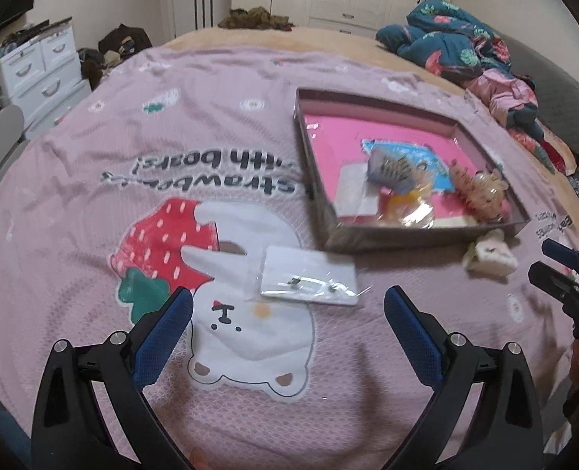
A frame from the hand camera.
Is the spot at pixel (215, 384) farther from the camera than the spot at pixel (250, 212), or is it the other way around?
The spot at pixel (250, 212) is farther.
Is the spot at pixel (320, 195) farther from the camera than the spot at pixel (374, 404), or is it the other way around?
The spot at pixel (320, 195) is farther.
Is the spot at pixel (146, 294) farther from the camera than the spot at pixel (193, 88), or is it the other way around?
The spot at pixel (193, 88) is farther.
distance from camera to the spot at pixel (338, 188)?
Its depth is about 8.3 inches.
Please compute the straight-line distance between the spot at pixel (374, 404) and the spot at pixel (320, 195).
About 6.0 inches, straight-line.
